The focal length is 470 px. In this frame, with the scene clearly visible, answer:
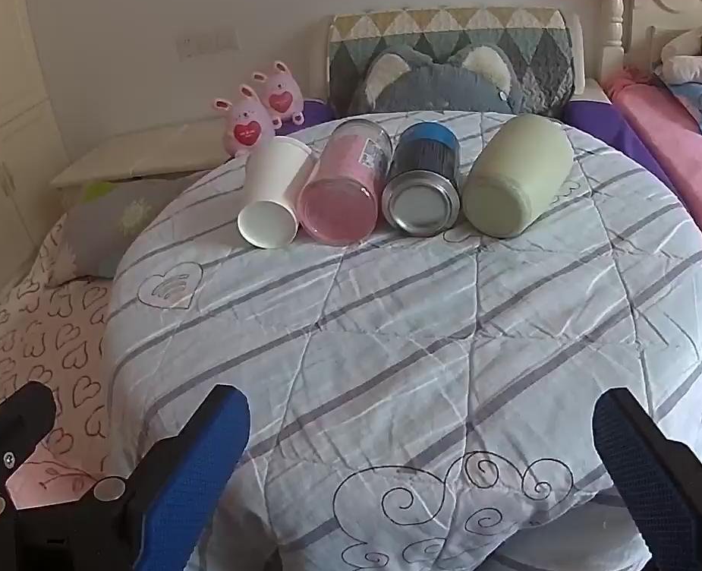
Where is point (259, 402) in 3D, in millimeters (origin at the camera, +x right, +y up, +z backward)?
(-56, -71, -275)

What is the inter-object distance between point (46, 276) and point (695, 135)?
6.129 ft

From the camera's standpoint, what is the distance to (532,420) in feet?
0.753

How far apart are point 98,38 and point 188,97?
517 millimetres

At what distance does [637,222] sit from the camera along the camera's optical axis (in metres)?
0.349

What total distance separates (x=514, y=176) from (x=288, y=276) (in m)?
0.192

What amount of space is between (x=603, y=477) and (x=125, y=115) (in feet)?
6.624

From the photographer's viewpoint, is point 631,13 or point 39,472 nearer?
point 39,472

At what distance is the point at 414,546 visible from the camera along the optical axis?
226mm

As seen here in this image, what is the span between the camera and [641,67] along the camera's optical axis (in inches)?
42.54

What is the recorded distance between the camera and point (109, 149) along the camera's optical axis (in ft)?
5.423

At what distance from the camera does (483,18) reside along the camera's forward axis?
1.083 m

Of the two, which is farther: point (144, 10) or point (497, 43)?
point (144, 10)

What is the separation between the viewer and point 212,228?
17.85 inches

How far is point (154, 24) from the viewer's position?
1429 millimetres

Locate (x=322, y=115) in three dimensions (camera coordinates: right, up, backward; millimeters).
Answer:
(-83, 436, -1160)

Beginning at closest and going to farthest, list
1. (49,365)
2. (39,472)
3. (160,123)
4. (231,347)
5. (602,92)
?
(231,347) < (39,472) < (49,365) < (602,92) < (160,123)

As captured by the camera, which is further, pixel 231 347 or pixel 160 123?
pixel 160 123

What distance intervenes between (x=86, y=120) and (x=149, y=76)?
44.9cm

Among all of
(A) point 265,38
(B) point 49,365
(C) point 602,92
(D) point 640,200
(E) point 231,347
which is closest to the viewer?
(E) point 231,347

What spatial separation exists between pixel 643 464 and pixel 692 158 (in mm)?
935

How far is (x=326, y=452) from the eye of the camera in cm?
24.3

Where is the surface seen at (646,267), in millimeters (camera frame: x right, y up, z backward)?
(222, 12, -303)
